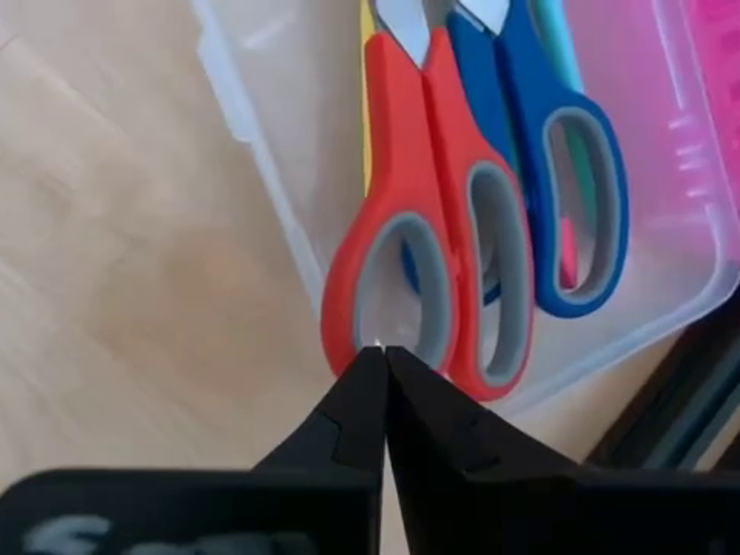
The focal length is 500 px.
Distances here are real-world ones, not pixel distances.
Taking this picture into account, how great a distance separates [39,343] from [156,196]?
0.052 m

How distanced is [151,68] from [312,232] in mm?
65

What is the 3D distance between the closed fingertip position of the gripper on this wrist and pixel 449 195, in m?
0.046

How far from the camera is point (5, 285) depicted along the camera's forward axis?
0.419ft

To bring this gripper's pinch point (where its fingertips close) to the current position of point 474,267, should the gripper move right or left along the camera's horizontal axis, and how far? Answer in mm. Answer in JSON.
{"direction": "right", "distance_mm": 23}

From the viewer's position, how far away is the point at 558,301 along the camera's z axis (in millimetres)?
146

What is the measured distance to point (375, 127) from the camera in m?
0.121

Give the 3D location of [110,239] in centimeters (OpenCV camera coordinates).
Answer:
(-7.4, -1.1, 13.6)

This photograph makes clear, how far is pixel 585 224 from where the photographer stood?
0.165 metres

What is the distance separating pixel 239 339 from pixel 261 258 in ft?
0.084

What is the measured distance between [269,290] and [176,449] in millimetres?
55

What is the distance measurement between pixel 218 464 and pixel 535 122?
13.7 centimetres

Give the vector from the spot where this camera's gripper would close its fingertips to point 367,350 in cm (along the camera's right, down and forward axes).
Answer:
(-0.3, -0.4, -0.7)

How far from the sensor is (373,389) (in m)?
0.082

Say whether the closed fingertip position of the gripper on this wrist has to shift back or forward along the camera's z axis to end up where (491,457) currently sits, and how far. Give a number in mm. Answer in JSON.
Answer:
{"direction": "back", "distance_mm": 48}

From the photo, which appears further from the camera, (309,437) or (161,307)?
(161,307)

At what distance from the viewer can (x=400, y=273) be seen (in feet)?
0.509

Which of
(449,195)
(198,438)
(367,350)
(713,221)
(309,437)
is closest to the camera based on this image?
(309,437)

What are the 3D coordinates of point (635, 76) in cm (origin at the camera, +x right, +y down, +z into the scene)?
(9.0, -6.8, 17.6)

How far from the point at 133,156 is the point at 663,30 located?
0.581 ft

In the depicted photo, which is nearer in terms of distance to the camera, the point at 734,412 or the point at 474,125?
the point at 474,125

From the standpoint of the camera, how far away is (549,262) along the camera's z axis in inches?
5.66

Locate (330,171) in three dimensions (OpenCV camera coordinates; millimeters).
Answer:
(-12, -33, 155)

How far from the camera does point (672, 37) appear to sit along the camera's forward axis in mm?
175

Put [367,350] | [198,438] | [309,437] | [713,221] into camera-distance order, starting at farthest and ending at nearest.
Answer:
[713,221] → [198,438] → [367,350] → [309,437]

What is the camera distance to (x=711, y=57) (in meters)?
0.175

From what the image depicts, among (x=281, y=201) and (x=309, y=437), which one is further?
(x=281, y=201)
